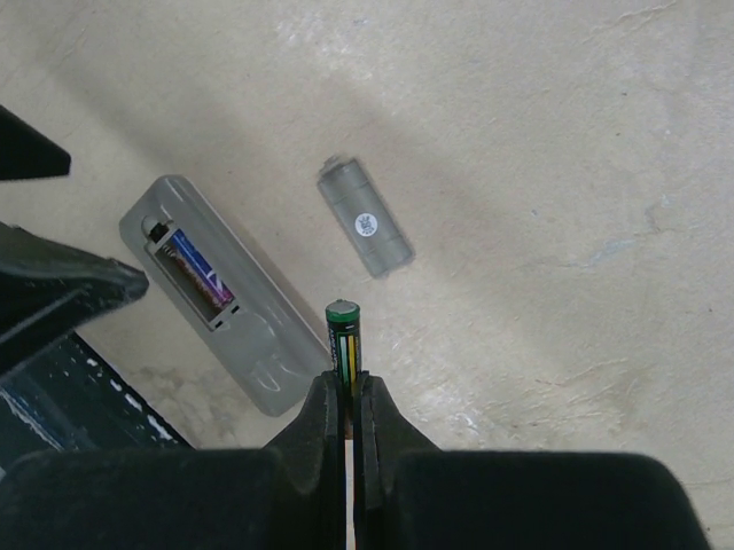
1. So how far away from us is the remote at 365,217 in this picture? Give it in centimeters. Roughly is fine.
Approximately 24 centimetres.
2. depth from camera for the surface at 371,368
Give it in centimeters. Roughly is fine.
Approximately 26 centimetres.
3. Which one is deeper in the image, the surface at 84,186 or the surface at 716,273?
The surface at 84,186.
